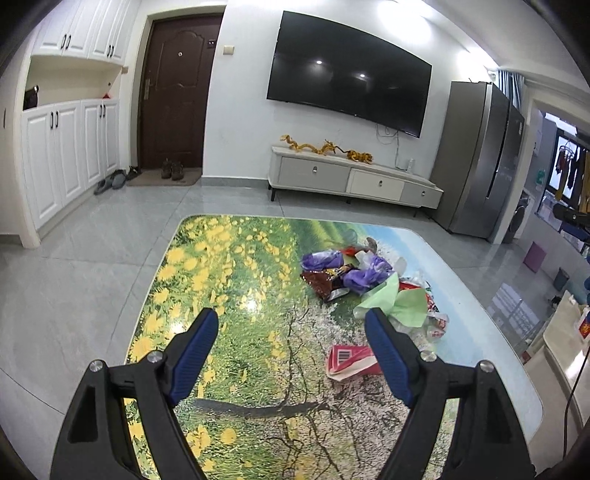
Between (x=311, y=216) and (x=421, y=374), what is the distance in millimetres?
1679

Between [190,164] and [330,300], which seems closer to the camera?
[330,300]

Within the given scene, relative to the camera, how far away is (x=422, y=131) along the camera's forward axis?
1928 mm

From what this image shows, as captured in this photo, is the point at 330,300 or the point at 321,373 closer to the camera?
the point at 321,373

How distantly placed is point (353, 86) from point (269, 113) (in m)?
0.79

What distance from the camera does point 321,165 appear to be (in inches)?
68.27

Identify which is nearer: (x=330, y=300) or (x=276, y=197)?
(x=330, y=300)

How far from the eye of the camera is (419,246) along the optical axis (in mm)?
496

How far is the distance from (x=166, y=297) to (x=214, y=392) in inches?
5.77

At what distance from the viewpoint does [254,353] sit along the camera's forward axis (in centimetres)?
22.3

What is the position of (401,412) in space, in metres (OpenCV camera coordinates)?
(0.117, 0.174, 0.172)

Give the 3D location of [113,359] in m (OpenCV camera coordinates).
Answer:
(-0.598, 0.370, 0.515)

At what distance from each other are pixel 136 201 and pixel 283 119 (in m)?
1.41

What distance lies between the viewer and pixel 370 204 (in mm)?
2216

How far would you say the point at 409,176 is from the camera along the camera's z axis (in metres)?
2.01

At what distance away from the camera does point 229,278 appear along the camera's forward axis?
12.39 inches

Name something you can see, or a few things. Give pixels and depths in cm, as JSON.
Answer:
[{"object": "bench", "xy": [236, 281], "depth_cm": 31.4}]

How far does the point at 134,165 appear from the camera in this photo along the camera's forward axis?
2.04 meters
